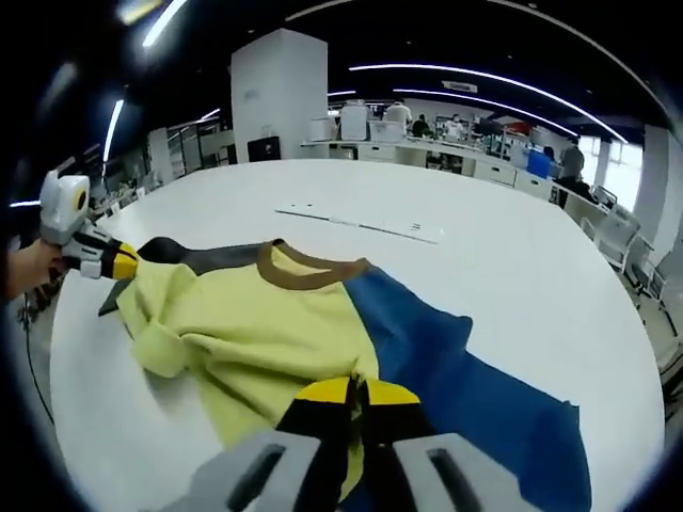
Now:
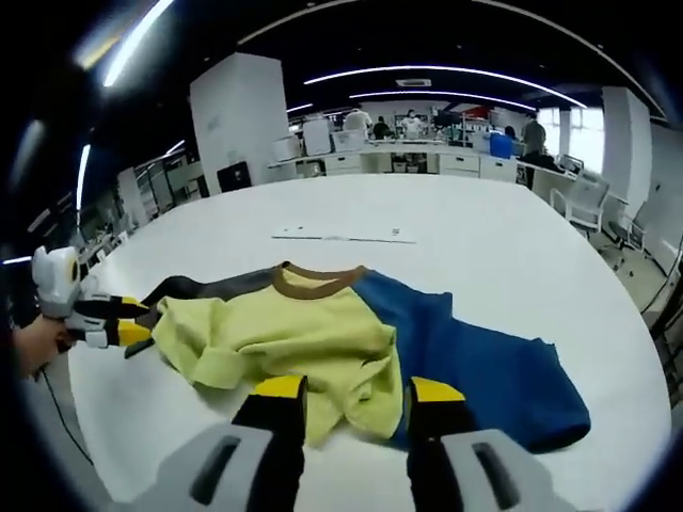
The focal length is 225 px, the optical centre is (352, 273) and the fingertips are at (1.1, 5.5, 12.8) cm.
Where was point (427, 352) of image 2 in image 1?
[427, 392]
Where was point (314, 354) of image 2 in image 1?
[268, 367]
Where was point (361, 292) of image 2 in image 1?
[353, 292]
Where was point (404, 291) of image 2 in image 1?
[410, 302]
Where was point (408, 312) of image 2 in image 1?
[406, 331]
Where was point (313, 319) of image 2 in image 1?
[286, 317]
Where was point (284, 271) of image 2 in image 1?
[273, 249]
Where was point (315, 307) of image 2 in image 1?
[294, 301]
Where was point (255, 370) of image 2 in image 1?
[200, 365]
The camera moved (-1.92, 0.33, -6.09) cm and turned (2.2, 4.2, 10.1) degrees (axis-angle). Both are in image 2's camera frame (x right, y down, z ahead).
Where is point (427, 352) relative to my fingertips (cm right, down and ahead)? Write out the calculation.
Same point in image 1: (427, 392)
Lens distortion: too large to triangulate
Estimated depth ~ 18.1 cm
Right of the camera ~ 6.6 cm
Down from the camera ~ 7.0 cm
Offset = (right, down, depth) - fingertips = (6.6, 7.0, 18.1) - (1.1, 5.5, 12.8) = (5.5, 1.5, 5.3) cm
Between the fingers? no
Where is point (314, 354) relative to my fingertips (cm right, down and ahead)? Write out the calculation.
Same point in image 1: (268, 367)
Lens distortion: too large to triangulate
Estimated depth ~ 16.6 cm
Right of the camera ~ -3.0 cm
Down from the camera ~ 6.4 cm
Offset = (right, down, depth) - fingertips = (-3.0, 6.4, 16.6) - (1.1, 5.5, 12.8) = (-4.1, 0.9, 3.8) cm
Between the fingers? no
